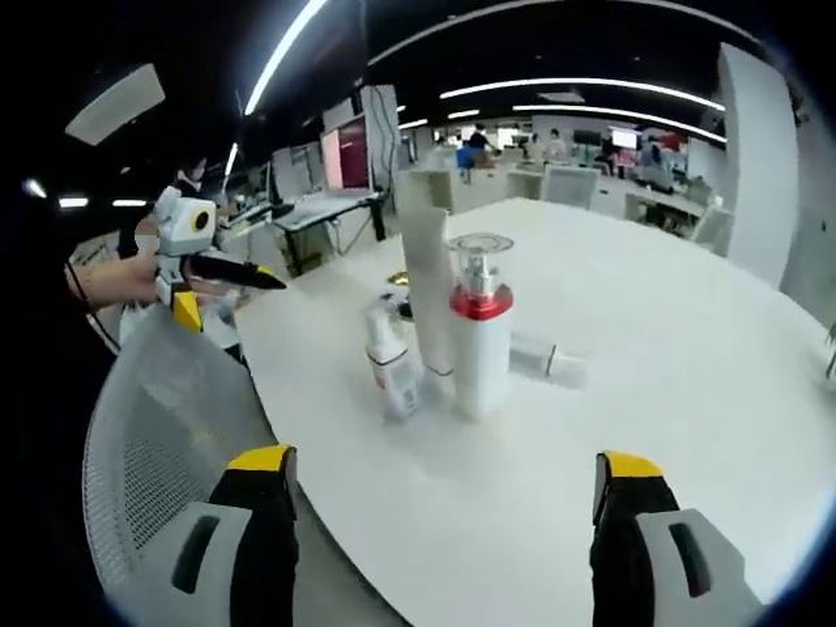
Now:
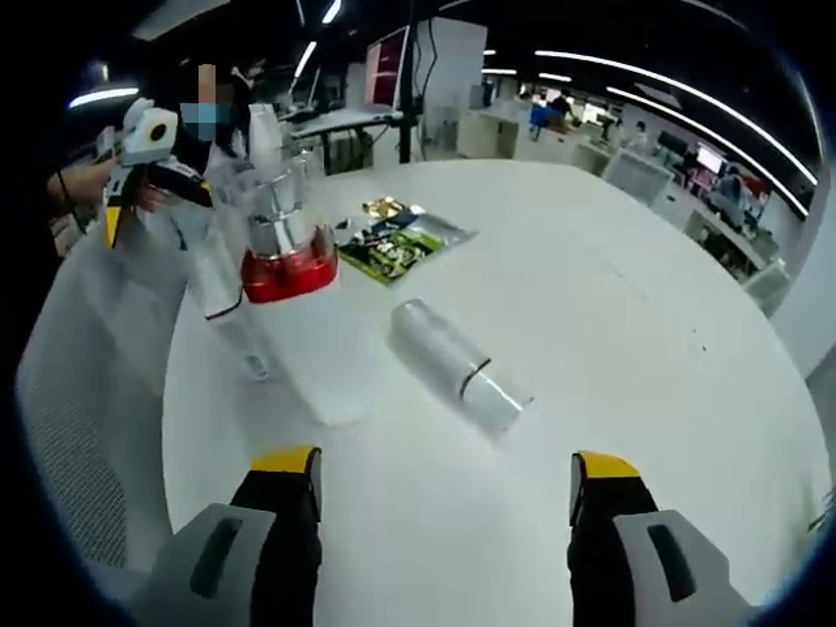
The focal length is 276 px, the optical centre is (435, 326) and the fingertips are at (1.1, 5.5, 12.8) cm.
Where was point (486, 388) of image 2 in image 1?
[563, 362]
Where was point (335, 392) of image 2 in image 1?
[494, 388]
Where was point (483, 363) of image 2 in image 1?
[553, 348]
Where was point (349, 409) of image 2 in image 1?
[497, 400]
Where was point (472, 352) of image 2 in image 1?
[542, 344]
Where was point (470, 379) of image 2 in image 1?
[551, 360]
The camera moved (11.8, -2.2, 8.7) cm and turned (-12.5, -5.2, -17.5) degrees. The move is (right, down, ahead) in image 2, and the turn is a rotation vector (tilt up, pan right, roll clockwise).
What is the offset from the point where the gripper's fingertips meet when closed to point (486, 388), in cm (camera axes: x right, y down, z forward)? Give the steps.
Same point in image 1: (563, 362)
Lens distortion: too large to triangulate
Depth ≈ 17.5 cm
Right of the camera = (x − centre x) × depth / focal length = (486 − 435) × 17.5 / 276 = 3.2 cm
Down from the camera = (y − centre y) × depth / focal length = (388 − 326) × 17.5 / 276 = 3.9 cm
Offset = (right, down, depth) − fingertips = (3.2, 3.9, 17.5) − (1.1, 5.5, 12.8) = (2.1, -1.6, 4.7) cm
Would closing now pinch that exact spot? no
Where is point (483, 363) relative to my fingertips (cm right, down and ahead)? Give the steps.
Same point in image 1: (553, 348)
Lens distortion: too large to triangulate
Depth ≈ 18.3 cm
Right of the camera = (x − centre x) × depth / focal length = (483 − 435) × 18.3 / 276 = 3.2 cm
Down from the camera = (y − centre y) × depth / focal length = (363 − 326) × 18.3 / 276 = 2.5 cm
Offset = (right, down, depth) − fingertips = (3.2, 2.5, 18.3) − (1.1, 5.5, 12.8) = (2.1, -3.0, 5.5) cm
Would closing now pinch that exact spot? no
